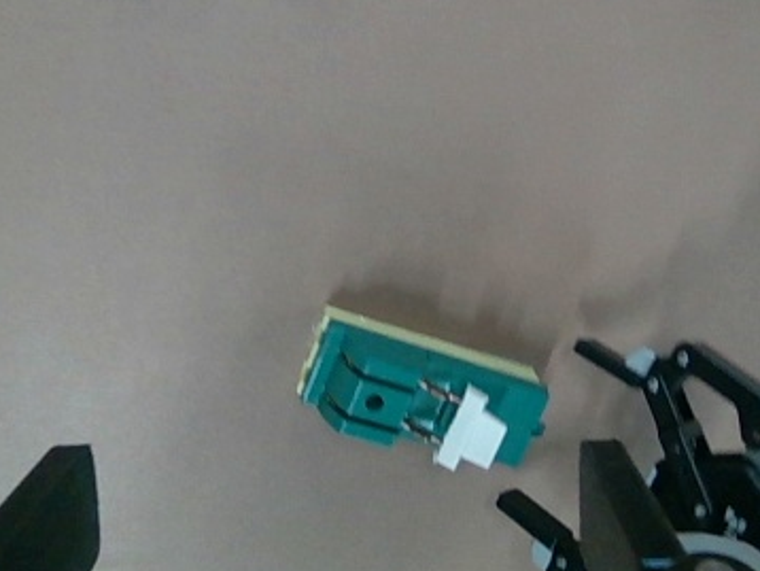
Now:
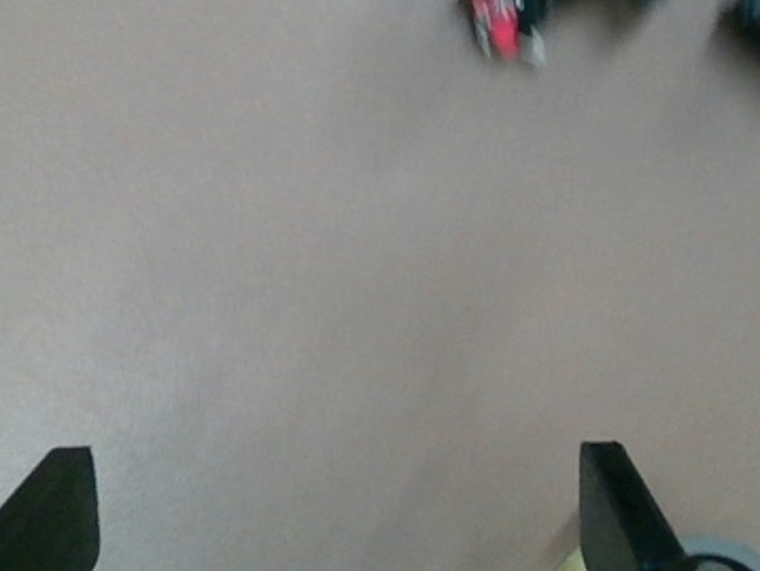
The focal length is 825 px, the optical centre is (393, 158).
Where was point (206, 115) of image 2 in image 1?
out of view
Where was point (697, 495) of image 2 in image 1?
[391, 243]
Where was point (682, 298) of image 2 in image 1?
[332, 114]
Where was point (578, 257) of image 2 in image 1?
[250, 108]
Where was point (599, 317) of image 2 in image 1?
[279, 144]
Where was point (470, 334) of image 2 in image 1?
[195, 184]
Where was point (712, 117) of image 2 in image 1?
out of view
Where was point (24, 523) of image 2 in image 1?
on the gripper
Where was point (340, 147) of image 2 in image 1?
[55, 84]
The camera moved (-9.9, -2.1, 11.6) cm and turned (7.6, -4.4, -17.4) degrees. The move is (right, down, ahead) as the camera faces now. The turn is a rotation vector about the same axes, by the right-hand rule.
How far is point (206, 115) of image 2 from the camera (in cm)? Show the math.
Same point in image 1: out of view, so can't triangulate
Depth: about 27.5 cm
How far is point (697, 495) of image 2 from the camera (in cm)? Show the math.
Same point in image 1: (391, 243)
Lens distortion: small
Corrected for the turn = (391, 243) rotated by (-7.6, 4.4, 17.4) degrees = (411, 359)
Parallax in x = 411 - 697 = -286 px
Pixels from centre = 411 - 393 = 18 px
Depth = (focal length * move right - pixels from centre * move ahead) / parallax = (825 * (-9.9) - 18 * 11.6) / (-286) = (-8167.5 - 208.8) / (-286) = -8376.3 / (-286) = 29.3 cm
